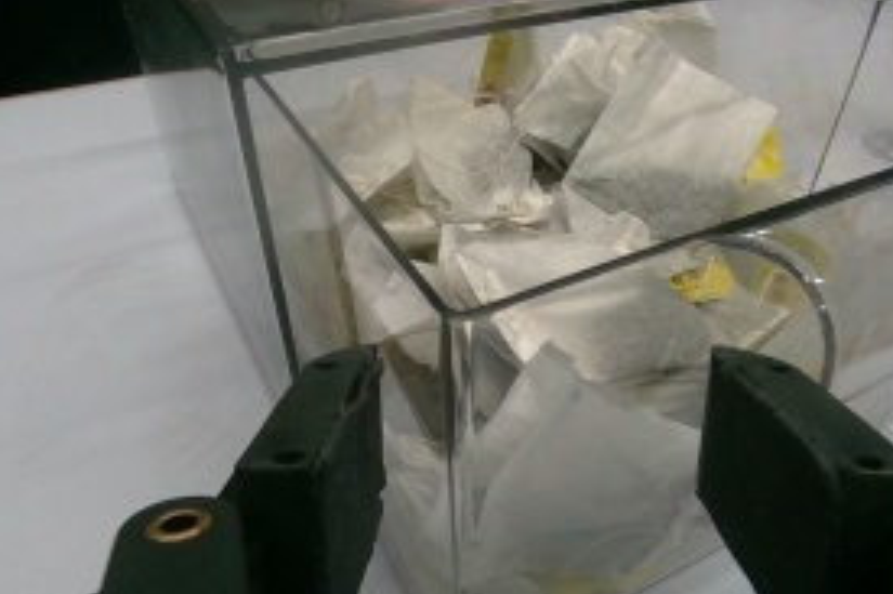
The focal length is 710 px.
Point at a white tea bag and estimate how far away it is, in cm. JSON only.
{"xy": [667, 154], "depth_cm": 17.7}
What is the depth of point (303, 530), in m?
0.070
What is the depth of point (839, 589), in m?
0.070
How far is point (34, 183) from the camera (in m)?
0.301
